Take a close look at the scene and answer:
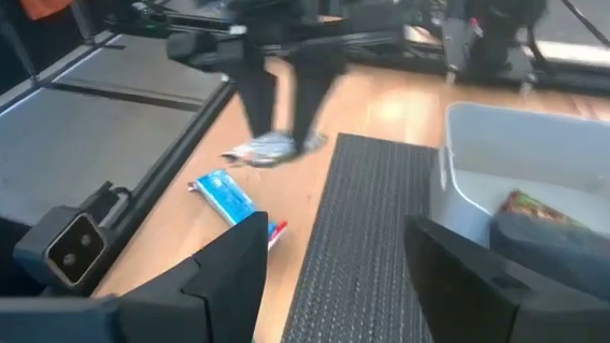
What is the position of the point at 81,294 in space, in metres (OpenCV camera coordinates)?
(-0.172, 0.094, 0.267)

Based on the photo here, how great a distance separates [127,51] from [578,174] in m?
2.761

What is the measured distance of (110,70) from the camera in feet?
7.421

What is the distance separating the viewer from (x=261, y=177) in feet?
1.230

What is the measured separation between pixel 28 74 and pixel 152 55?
0.724 m

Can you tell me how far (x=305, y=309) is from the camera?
0.268 m

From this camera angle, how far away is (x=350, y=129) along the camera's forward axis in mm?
443

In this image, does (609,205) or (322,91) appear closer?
(322,91)

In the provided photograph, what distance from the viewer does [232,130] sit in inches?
17.18

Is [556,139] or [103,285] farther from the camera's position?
[556,139]

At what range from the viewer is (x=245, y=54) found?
10.15 inches

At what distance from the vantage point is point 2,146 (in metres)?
1.683

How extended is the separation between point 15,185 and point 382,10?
1822 mm

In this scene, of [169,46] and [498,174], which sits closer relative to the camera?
[169,46]

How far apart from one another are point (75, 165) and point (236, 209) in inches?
64.04

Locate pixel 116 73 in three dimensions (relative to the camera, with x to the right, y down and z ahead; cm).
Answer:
(-120.5, -62.7, 223.9)

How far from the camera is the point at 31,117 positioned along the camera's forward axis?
1862 mm

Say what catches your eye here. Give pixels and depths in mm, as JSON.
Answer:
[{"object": "bar", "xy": [269, 145], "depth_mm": 258}]
